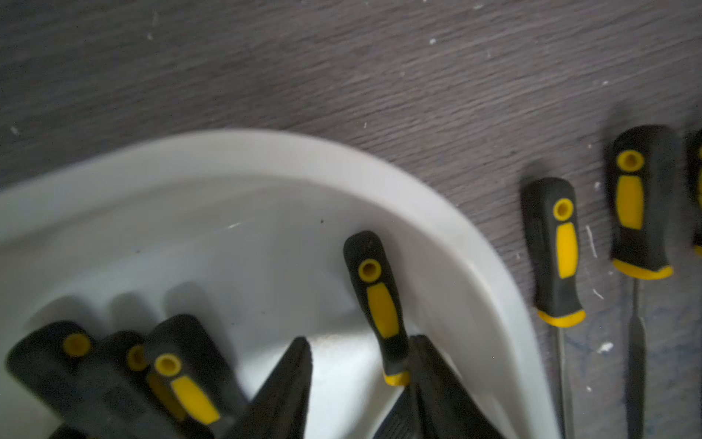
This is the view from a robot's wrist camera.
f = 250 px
Input: quick q: pixel <596, 384> farther from cam than pixel <372, 333>? Write 1 for yes and 0 for no.
Output: 1
Input: Camera distance of pixel <234, 335>?
Output: Somewhere near 10.2 centimetres.
Input: So how far away from us is pixel <599, 275> in this picture?
Output: Looks like 11.7 centimetres.
Input: Work out how far pixel <118, 391> is from the camera's viewpoint.
Output: Maybe 8.7 centimetres.
Input: I'd like to know the distance between pixel <372, 333> and pixel <118, 391>.
Output: They're about 9.1 centimetres apart.
Input: How far is pixel <312, 244> from me, looking through this camera?
Output: Approximately 9.8 centimetres.
